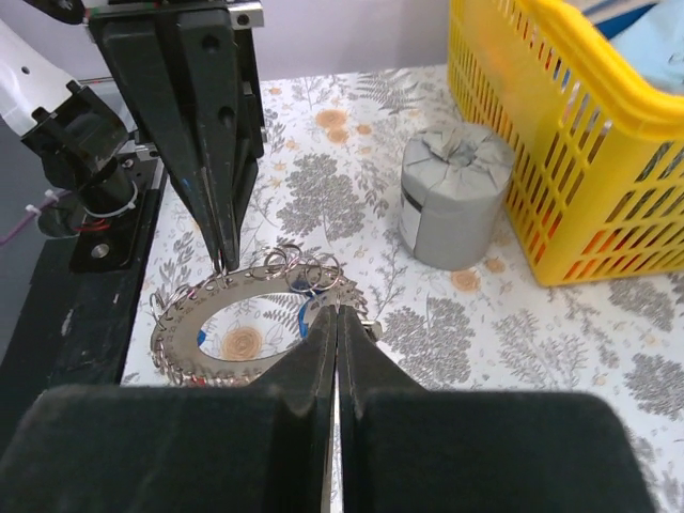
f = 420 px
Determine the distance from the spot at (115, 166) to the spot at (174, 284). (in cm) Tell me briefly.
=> Measured point to point, the spot at (115, 166) and the spot at (174, 284) are 16 cm apart.
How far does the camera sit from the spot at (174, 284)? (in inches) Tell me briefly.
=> In camera coordinates, the spot at (174, 284) has a depth of 18 in.
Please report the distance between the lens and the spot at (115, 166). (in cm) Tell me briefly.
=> In this image, the depth of the spot at (115, 166) is roughly 48 cm.
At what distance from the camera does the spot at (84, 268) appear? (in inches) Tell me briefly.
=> Seen from the camera, the spot at (84, 268) lies at a depth of 19 in.
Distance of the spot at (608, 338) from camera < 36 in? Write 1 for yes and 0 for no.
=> 1
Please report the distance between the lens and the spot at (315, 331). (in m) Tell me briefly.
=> The estimated depth of the spot at (315, 331) from the camera is 0.11 m.
